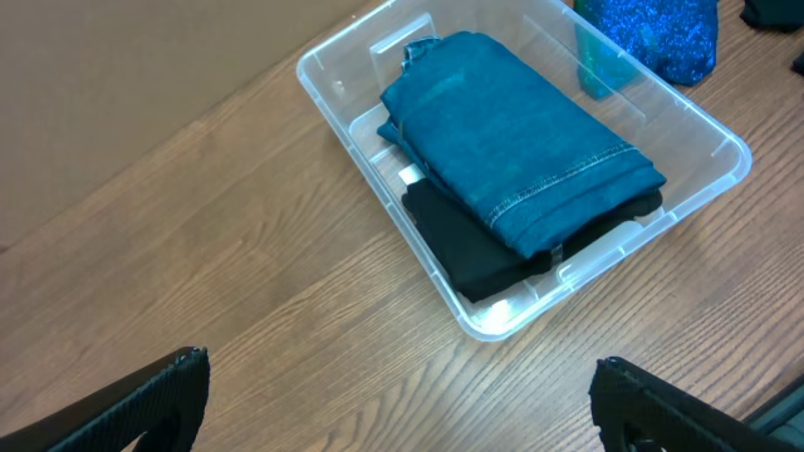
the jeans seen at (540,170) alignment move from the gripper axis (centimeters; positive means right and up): 13.4, -5.3
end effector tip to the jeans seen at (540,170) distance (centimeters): 34.3
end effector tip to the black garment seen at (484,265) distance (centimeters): 32.1
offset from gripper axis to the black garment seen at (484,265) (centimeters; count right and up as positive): 8.0, -14.1
